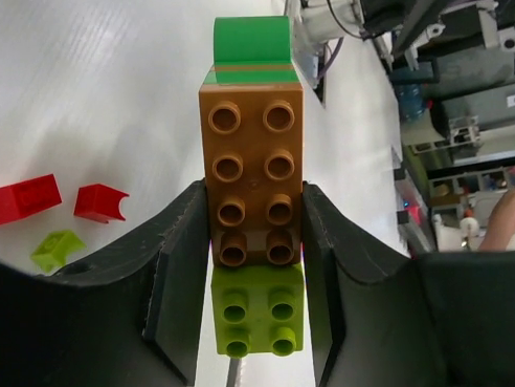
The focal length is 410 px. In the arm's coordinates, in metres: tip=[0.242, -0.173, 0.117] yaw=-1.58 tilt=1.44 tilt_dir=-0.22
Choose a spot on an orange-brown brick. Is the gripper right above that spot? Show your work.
Orange-brown brick: at (250, 164)
Spot straight below the gripper: (73, 233)
Offset right in the image ≈ -0.019 m, after correcting for the viewing angle (in raw pixels, the point is right of the landing spot)
Offset up in the image ≈ 0.003 m
Image right, in the arm's axes = (cos(yaw), sin(yaw)) = (cos(-1.58), sin(-1.58)) = (-0.009, -1.000)
Image up, in the arm's axes = (-sin(yaw), cos(yaw)) = (1.000, -0.009)
Move = offset right · image right + offset up · image up = -0.019 · (-0.009, -1.000) + 0.003 · (1.000, -0.009) = (0.003, 0.019) m
Goal = tip + move = (0.242, -0.173) + (0.003, 0.019) = (0.245, -0.154) m
Distance to move = √(0.003² + 0.019²) = 0.019 m
Lined up (within 0.02 m)? 0.019 < 0.02, so yes
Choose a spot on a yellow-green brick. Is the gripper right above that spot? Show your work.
Yellow-green brick: at (256, 308)
Spot straight below the gripper: (73, 233)
Offset right in the image ≈ 0.007 m
Offset up in the image ≈ -0.038 m
Image right, in the arm's axes = (cos(yaw), sin(yaw)) = (cos(-1.58), sin(-1.58)) = (-0.009, -1.000)
Image up, in the arm's axes = (-sin(yaw), cos(yaw)) = (1.000, -0.009)
Move = offset right · image right + offset up · image up = 0.007 · (-0.009, -1.000) + (-0.038) · (1.000, -0.009) = (-0.038, -0.007) m
Goal = tip + move = (0.242, -0.173) + (-0.038, -0.007) = (0.204, -0.180) m
Distance to move = √((-0.038)² + (-0.007)²) = 0.039 m
Lined up (within 0.02 m)? 0.039 ≥ 0.02, so no
